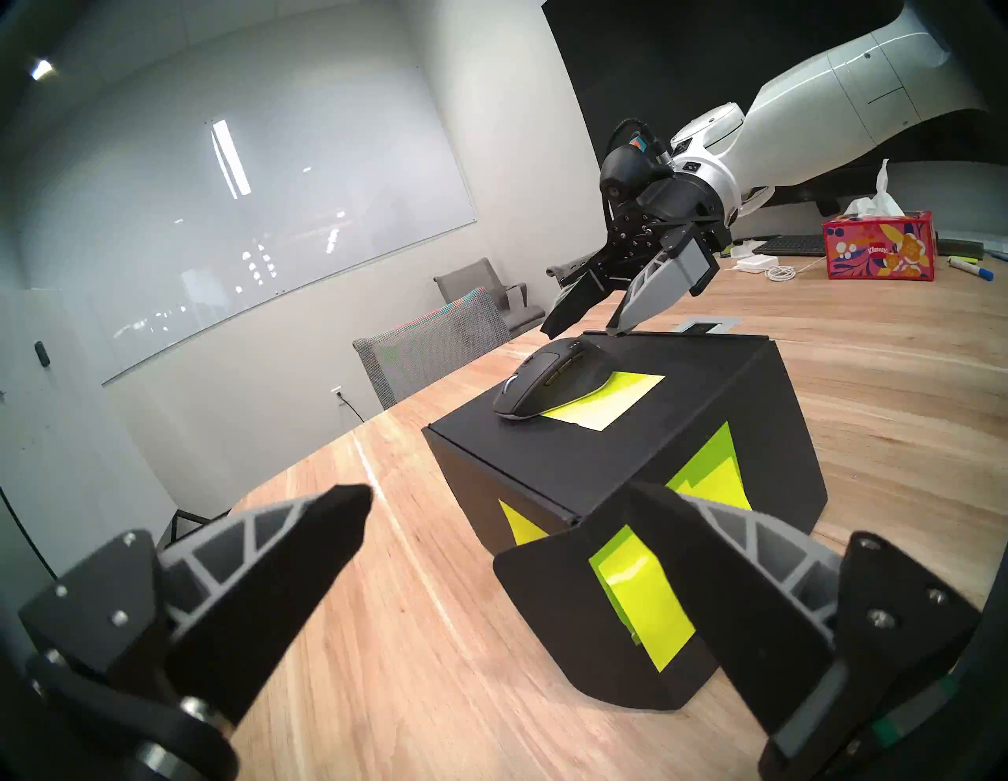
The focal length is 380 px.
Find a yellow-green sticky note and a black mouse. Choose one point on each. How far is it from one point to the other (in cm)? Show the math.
Yellow-green sticky note: pixel (624, 389), depth ≈ 28.6 cm
Black mouse: pixel (565, 370), depth ≈ 30.4 cm
Offset across the image ≈ 4.5 cm
Depth offset = 30.4 − 28.6 = 1.8 cm
Straight-line distance = √(offset across the image² + depth offset²) = √(4.5² + 1.8²) = 4.8 cm
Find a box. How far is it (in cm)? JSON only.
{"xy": [866, 248], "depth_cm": 61.3}
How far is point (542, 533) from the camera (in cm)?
22.6
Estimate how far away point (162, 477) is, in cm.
210.0
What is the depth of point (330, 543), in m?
0.086
